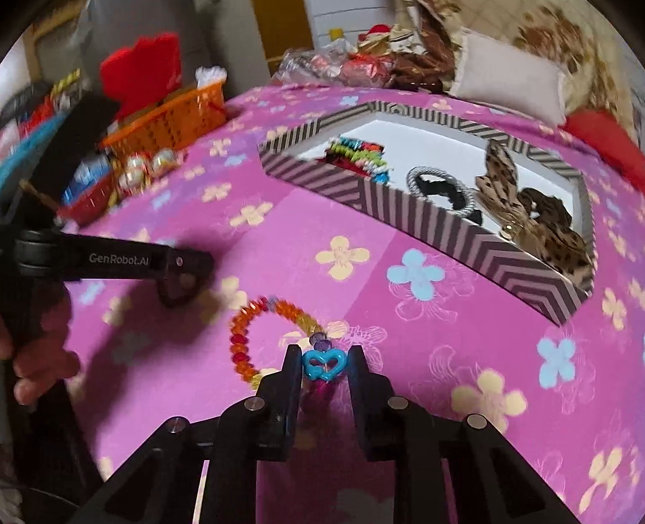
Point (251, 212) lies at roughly 0.24 m from the camera.
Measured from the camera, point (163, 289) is 0.19 m away.
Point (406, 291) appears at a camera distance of 0.16 m.
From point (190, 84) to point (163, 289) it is 0.56 m.
